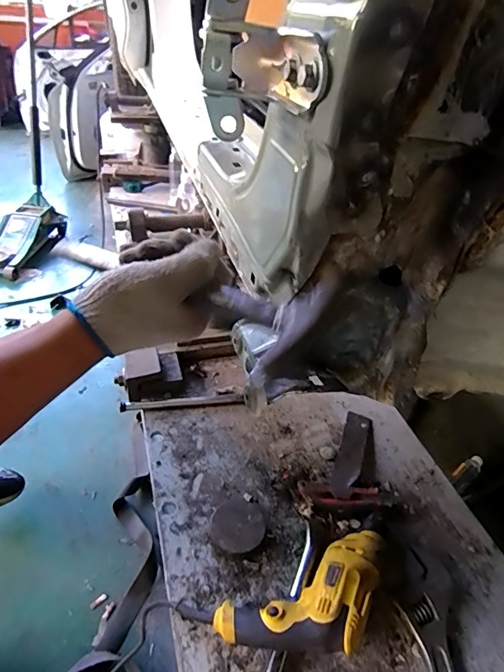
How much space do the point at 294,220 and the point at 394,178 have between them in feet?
0.250

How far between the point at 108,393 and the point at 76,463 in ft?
0.955

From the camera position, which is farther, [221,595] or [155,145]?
[155,145]

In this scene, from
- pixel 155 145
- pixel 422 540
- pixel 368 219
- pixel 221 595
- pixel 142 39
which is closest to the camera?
pixel 368 219

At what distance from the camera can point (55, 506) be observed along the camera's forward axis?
4.068 feet

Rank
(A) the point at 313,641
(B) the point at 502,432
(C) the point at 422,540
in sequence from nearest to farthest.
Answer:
1. (A) the point at 313,641
2. (C) the point at 422,540
3. (B) the point at 502,432

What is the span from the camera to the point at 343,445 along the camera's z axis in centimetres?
80.5

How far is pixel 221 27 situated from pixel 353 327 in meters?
0.252

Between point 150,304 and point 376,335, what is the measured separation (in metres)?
0.205

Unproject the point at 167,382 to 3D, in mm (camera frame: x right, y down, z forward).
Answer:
(-170, 94, 882)

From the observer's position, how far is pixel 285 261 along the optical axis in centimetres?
38.0

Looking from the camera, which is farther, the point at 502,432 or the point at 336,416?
the point at 502,432

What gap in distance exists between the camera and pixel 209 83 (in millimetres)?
298

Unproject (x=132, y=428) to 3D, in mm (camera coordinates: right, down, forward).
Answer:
(-385, 297, 1415)

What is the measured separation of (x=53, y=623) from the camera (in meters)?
1.010

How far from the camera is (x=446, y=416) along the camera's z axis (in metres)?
1.528

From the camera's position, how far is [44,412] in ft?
4.821

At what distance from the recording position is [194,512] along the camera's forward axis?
68.6 cm

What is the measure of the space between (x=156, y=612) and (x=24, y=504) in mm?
495

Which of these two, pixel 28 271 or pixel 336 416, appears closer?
pixel 336 416

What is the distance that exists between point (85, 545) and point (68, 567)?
0.063 m

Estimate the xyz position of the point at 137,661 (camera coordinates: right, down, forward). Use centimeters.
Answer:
(-24.8, 70.2, 95.1)

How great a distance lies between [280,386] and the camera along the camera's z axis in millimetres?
426
